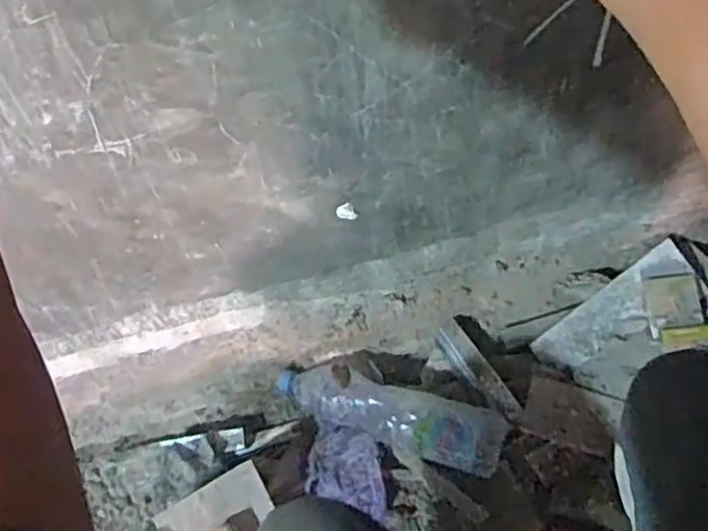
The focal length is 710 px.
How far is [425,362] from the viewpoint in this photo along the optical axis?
112.1 centimetres

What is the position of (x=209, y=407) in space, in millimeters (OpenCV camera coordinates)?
(-222, 219, 1100)

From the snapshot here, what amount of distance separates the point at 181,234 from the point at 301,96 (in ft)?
0.672

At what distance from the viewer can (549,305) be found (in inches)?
44.44

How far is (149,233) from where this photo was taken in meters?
0.699

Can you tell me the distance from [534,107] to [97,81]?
16.02 inches

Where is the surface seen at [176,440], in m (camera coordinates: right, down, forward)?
(-0.271, 0.267, 1.087)

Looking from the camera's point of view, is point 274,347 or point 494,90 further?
point 274,347

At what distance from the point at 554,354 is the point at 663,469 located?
1.479 feet

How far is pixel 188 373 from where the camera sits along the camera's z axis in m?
1.018

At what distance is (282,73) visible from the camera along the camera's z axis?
22.79 inches

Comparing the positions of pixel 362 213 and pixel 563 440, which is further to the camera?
pixel 563 440

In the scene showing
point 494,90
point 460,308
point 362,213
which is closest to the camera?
point 494,90

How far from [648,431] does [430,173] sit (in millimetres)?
325

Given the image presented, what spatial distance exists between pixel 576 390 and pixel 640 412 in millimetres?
408

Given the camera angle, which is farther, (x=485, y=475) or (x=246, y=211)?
(x=485, y=475)

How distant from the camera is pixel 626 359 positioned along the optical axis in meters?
1.056

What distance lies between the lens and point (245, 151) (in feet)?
2.107

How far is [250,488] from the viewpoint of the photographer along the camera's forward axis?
0.921 metres

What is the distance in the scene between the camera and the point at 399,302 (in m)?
1.039

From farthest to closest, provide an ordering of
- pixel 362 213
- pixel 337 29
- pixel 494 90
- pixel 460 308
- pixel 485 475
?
pixel 460 308 → pixel 485 475 → pixel 362 213 → pixel 494 90 → pixel 337 29

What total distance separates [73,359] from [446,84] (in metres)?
0.548

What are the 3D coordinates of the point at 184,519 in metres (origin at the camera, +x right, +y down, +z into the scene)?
(-0.219, 0.328, 0.922)
